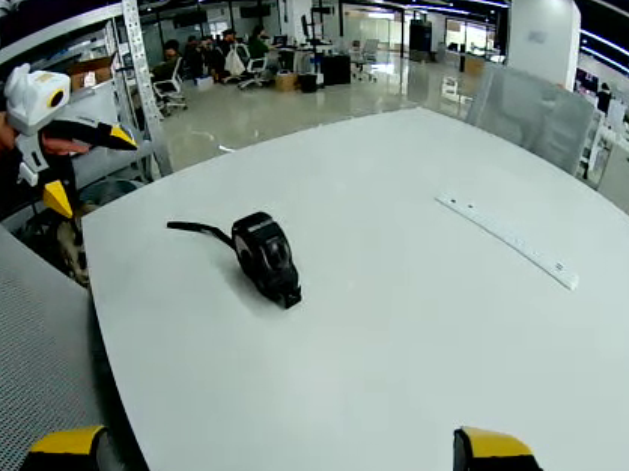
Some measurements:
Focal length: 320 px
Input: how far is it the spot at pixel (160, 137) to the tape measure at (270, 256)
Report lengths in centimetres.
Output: 93.8 centimetres
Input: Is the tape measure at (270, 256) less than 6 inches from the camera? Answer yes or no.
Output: no
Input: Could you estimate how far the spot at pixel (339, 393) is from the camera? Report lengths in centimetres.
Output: 27.3 centimetres
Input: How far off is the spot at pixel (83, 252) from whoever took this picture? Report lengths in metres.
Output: 1.010 metres
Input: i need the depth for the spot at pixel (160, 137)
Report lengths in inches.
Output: 40.7 inches
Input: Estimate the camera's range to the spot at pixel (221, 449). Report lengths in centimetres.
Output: 22.4 centimetres
